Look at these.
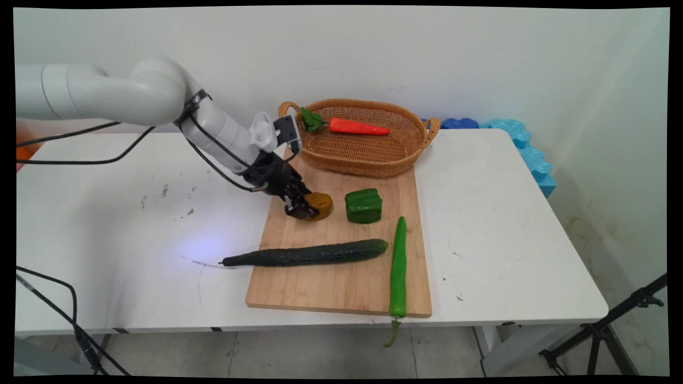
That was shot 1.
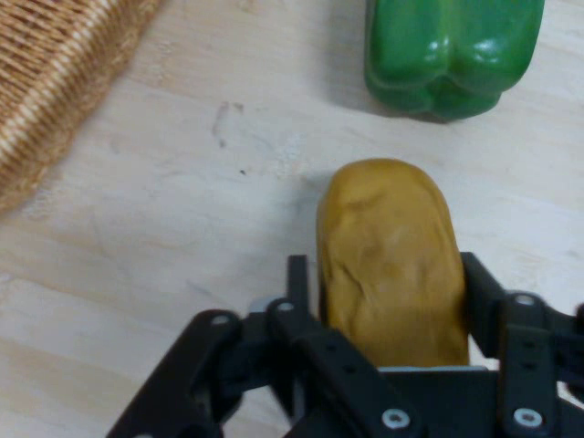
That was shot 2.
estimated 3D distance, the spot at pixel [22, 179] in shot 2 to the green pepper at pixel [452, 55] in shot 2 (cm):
16.8
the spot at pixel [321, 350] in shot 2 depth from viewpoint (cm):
11.5
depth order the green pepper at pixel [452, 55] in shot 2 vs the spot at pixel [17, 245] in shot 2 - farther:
spot at pixel [17, 245] in shot 2
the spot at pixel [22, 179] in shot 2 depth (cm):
21.4
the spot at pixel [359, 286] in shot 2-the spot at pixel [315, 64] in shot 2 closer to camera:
spot at pixel [359, 286] in shot 2
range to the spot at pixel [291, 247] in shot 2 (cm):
23.5
